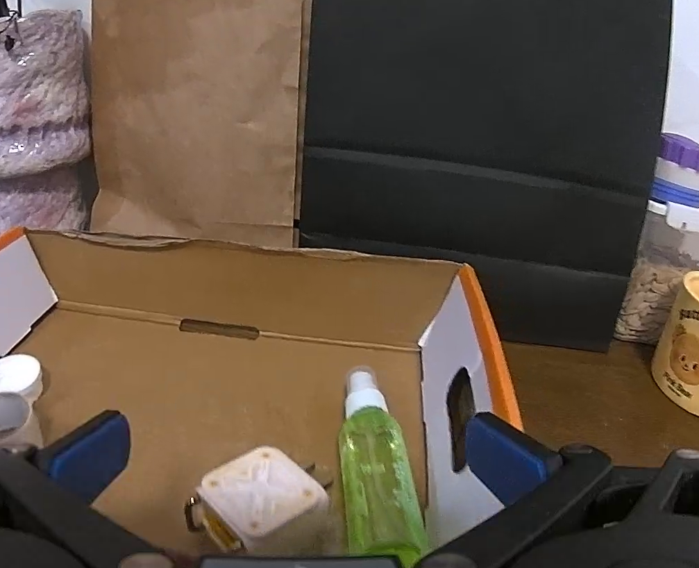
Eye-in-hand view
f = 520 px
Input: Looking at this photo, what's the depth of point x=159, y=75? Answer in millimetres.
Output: 395
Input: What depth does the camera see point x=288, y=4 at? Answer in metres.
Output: 0.37
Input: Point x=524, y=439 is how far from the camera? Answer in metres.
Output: 0.11
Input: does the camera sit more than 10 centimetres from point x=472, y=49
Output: Yes.
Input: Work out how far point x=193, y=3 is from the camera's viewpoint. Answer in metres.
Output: 0.37
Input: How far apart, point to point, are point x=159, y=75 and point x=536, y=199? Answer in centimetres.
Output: 32
